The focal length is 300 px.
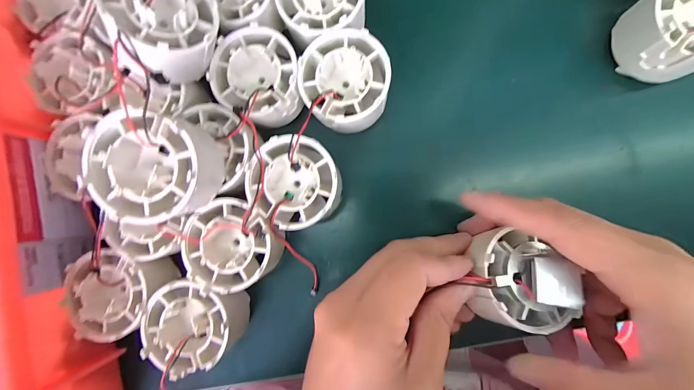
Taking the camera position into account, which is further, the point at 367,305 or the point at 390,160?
the point at 390,160

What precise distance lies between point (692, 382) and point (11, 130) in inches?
12.62

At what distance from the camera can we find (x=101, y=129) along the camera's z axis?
0.13m

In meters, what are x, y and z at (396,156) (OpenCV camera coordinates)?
(0.048, -0.037, 0.283)

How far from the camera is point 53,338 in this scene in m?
0.16

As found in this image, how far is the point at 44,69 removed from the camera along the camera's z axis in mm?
178

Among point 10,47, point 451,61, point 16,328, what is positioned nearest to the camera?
point 16,328

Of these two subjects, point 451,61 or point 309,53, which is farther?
point 451,61

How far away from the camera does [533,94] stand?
0.826 ft

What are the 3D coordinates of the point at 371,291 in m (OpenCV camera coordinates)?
(0.010, 0.041, 0.124)

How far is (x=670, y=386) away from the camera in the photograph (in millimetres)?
103

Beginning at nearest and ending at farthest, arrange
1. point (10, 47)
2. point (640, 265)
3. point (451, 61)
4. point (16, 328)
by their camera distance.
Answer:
1. point (640, 265)
2. point (16, 328)
3. point (10, 47)
4. point (451, 61)

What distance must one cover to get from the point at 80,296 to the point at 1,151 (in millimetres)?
87

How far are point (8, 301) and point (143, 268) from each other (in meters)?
0.05

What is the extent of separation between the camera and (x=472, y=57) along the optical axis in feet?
0.85

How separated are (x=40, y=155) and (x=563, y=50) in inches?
14.42

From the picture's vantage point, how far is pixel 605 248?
0.12 meters

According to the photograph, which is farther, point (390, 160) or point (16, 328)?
point (390, 160)

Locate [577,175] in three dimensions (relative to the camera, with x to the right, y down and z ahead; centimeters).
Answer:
(18.7, -1.6, 23.9)

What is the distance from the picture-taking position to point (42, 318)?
0.517ft

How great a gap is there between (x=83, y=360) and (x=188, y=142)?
0.16m

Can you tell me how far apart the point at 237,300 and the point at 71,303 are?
0.09m

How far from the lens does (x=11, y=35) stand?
0.583 feet
